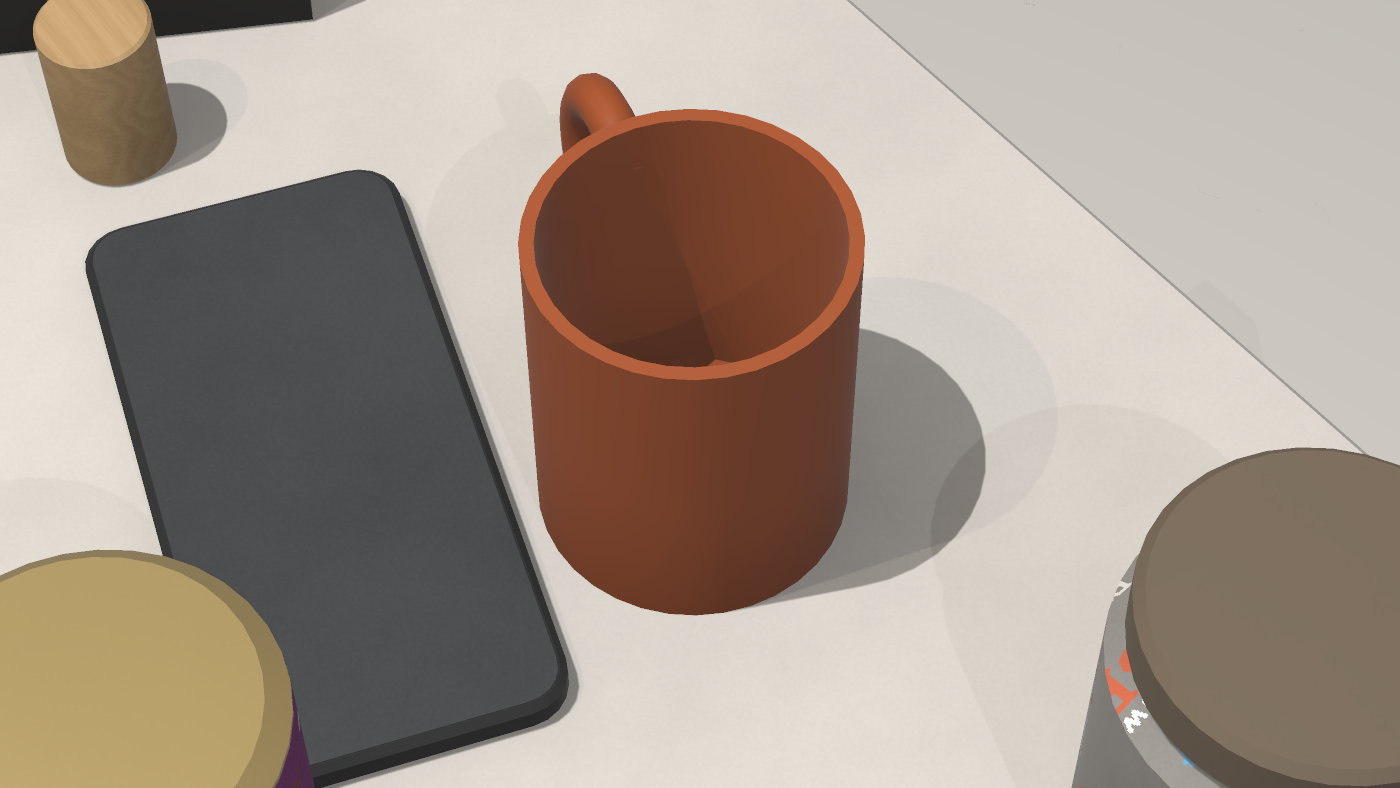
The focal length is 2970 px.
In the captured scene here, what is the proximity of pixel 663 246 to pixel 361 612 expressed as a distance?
9.9 centimetres

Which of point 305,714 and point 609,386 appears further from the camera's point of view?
point 305,714

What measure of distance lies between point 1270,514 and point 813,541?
12.7cm

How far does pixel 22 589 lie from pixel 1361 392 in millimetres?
1231

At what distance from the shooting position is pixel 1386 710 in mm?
498

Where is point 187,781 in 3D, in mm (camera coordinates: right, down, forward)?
(-80, 60, 464)

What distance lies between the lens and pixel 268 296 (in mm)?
663

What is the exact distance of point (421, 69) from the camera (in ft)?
2.342

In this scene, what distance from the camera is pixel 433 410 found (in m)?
0.645

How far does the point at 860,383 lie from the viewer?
659mm

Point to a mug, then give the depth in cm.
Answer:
(689, 289), 63.8 cm

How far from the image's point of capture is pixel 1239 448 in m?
0.649

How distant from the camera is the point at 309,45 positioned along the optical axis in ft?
2.357

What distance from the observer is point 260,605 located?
61.6 cm

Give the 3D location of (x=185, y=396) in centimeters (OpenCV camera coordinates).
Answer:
(-11.2, 0.1, 64.7)

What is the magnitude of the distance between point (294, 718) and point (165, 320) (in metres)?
0.202

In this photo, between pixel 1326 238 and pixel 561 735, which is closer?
pixel 561 735

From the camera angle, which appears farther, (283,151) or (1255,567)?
(283,151)
